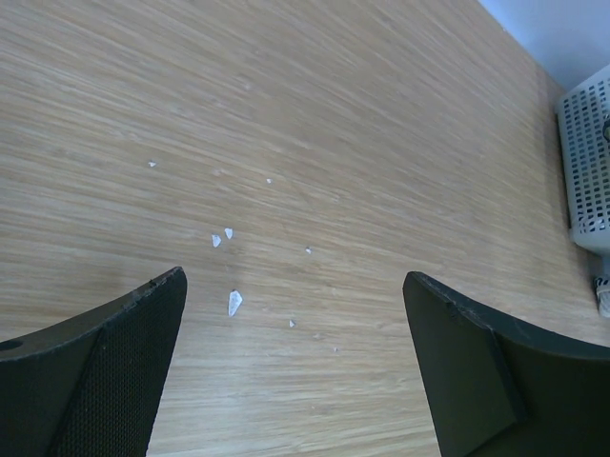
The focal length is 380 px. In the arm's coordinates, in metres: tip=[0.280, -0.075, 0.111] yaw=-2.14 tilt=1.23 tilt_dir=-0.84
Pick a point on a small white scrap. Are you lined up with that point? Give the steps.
Small white scrap: at (235, 299)
Where the gripper would land if lowered vertically: (201, 295)
Gap right in the picture ≈ 0.023 m
Gap up in the picture ≈ -0.002 m
Picture right, in the arm's axes = (cos(yaw), sin(yaw)) = (cos(-2.14), sin(-2.14)) = (-0.539, -0.842)
Picture up, in the arm's axes = (-sin(yaw), cos(yaw)) = (0.842, -0.539)
Move = gap right · picture right + gap up · picture up = 0.023 · (-0.539, -0.842) + (-0.002) · (0.842, -0.539) = (-0.014, -0.018) m
New position = tip + move = (0.280, -0.075) + (-0.014, -0.018) = (0.266, -0.093) m
Distance to move = √((-0.014)² + (-0.018)²) = 0.023 m
Lined up (within 0.02 m)? 0.023 ≥ 0.02, so no
